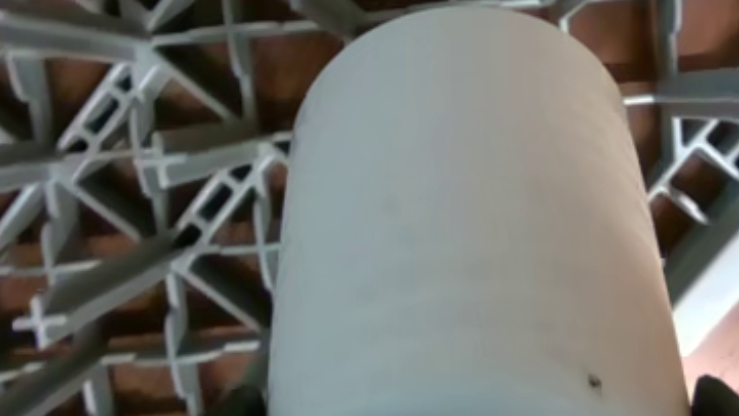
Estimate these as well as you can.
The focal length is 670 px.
(1) Depth to the pale whitish cup at 463,240, please. Roughly is fine.
Solution: 8 cm.
(2) Can you tell me whether the surface at 205,128 or the surface at 469,138 is closer to the camera?
Solution: The surface at 469,138.
(3) Point to the dishwasher rack, then give the depth in centimeters.
Solution: 62,138, 25 cm
(4) How far apart, point to point, are the surface at 224,181 and the surface at 50,394? Roughly is fine.
Solution: 9 cm.
